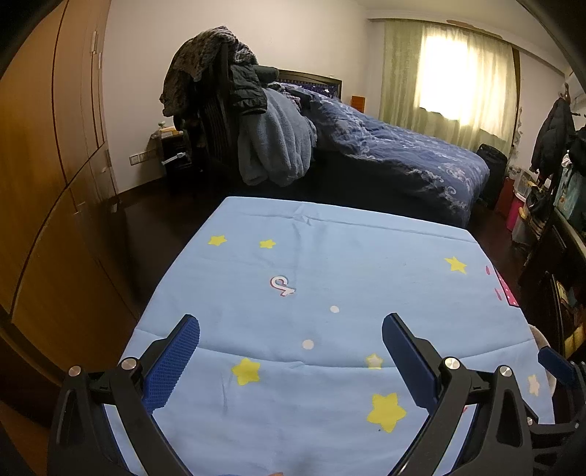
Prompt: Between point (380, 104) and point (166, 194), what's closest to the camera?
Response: Point (166, 194)

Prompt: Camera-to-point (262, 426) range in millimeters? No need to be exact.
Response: 140 millimeters

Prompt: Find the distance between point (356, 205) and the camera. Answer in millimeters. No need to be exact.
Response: 834 millimeters

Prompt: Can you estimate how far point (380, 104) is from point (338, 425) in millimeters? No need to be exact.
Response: 3815 millimeters

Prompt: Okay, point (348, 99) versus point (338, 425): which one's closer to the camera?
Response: Point (338, 425)

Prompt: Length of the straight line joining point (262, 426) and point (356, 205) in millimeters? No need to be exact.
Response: 814 millimeters

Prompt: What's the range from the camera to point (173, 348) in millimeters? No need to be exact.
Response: 82 millimeters

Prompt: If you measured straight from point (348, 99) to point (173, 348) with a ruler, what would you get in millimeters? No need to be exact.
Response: 3531 millimeters

